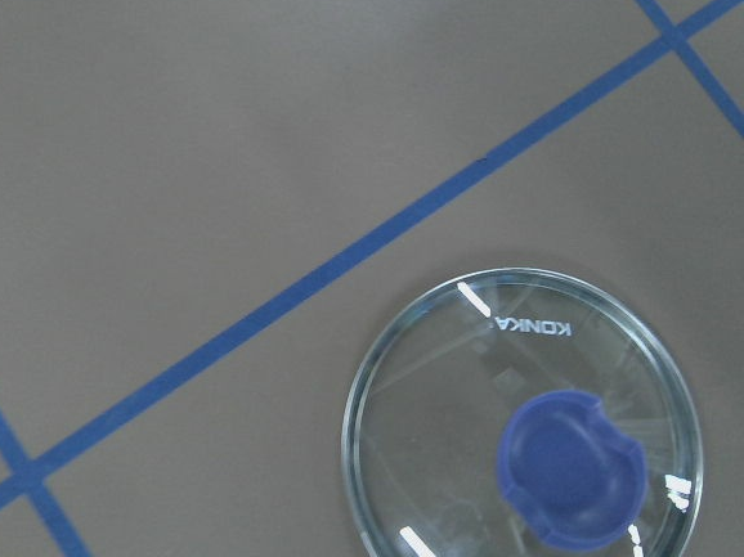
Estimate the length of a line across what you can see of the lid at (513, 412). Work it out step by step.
Real span ≈ 18.0 cm
Opposite edges: (346, 412), (694, 412)
Apparent span = 694 - 346 = 348 px
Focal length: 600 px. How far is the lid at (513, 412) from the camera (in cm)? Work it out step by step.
Depth = focal length * real span / apparent span = 600 * 18.0 / 348 = 31.0 cm
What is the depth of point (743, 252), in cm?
32.2
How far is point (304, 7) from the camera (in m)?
0.326
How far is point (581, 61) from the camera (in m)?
0.332
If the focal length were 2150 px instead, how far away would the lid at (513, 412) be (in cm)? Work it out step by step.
Depth = focal length * real span / apparent span = 2150 * 18.0 / 348 = 111.2 cm
